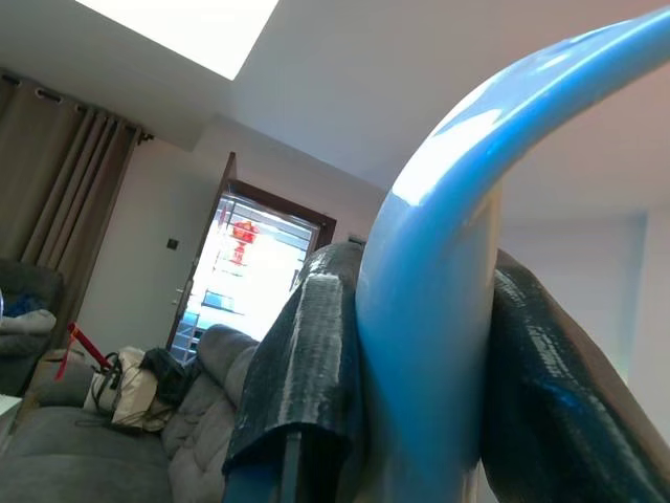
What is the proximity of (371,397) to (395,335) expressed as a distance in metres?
0.011

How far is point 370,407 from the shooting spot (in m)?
0.065

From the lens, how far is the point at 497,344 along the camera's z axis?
0.204 feet

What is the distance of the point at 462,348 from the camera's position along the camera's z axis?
0.061 m

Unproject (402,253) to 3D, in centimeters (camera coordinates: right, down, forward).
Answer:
(1.0, 0.1, 6.0)

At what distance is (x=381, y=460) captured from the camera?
65 mm

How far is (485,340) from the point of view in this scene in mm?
63

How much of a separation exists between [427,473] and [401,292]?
2.9cm

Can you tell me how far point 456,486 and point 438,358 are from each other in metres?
0.022

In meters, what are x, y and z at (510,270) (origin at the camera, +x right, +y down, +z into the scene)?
(0.029, 0.004, 0.071)

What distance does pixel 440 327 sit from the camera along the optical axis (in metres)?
0.060

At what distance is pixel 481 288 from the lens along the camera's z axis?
61mm

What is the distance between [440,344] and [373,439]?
18 millimetres

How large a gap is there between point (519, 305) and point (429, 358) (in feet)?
0.053

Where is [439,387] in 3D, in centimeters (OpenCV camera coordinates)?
(1.5, 2.1, 6.2)

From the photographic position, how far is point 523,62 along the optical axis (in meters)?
0.070

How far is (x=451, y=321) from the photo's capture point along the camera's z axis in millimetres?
60
